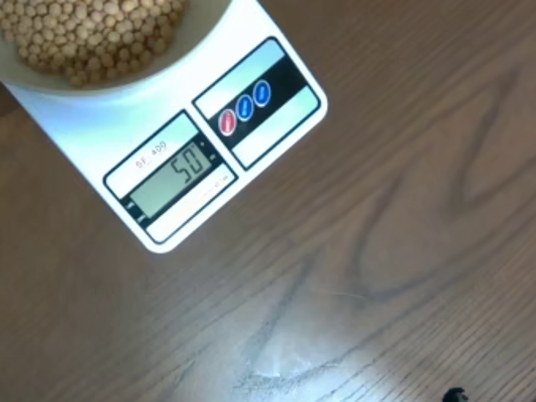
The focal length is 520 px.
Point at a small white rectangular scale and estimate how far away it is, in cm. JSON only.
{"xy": [169, 146], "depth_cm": 31.7}
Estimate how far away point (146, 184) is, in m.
0.32
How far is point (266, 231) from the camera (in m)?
0.34
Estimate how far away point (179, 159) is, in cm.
31.9
